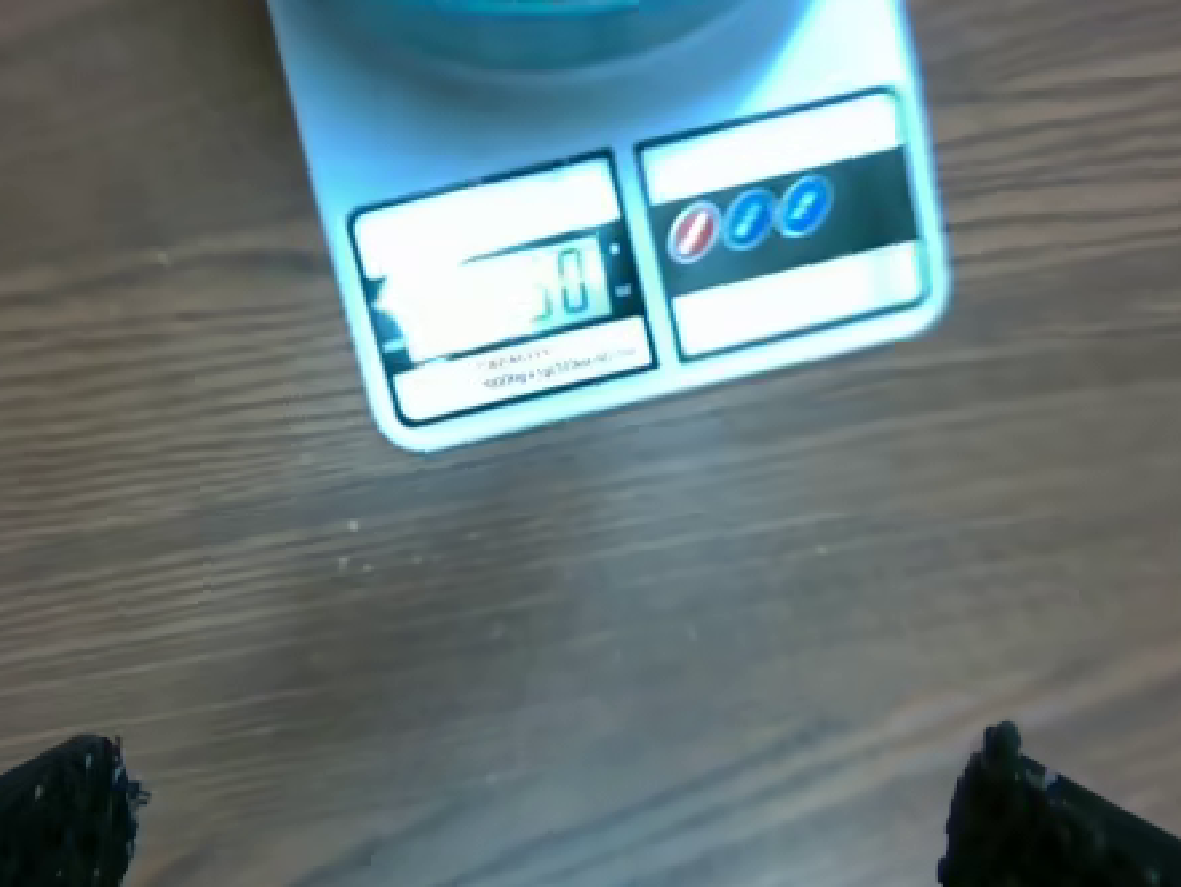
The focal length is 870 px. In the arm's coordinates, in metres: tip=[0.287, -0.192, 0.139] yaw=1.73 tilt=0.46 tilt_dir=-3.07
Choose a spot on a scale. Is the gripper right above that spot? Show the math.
Scale: at (626, 191)
Where the gripper would land: (531, 606)
Offset right in the picture ≈ 0.022 m
Offset up in the picture ≈ 0.107 m
Picture right, in the arm's axes = (cos(yaw), sin(yaw)) = (cos(1.73), sin(1.73)) = (-0.159, 0.987)
Picture up, in the arm's axes = (-sin(yaw), cos(yaw)) = (-0.987, -0.159)
Move = offset right × picture right + offset up × picture up = 0.022 × (-0.159, 0.987) + 0.107 × (-0.987, -0.159) = (-0.109, 0.005) m
Target = tip + move = (0.287, -0.192) + (-0.109, 0.005) = (0.178, -0.187) m
Distance to move = √((-0.109)² + 0.005²) = 0.109 m
Lined up (within 0.02 m)? 0.109 ≥ 0.02, so no
